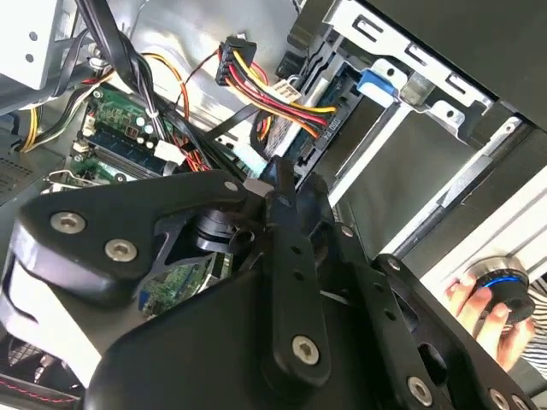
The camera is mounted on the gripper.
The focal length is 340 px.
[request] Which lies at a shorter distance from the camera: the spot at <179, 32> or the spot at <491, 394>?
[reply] The spot at <491, 394>.
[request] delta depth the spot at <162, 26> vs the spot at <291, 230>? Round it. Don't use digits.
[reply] Eighteen centimetres.
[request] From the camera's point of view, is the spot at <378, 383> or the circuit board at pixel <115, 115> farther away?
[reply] The circuit board at pixel <115, 115>.
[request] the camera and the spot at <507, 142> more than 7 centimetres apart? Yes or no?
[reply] Yes.
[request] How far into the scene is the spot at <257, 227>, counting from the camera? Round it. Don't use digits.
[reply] Eleven centimetres.
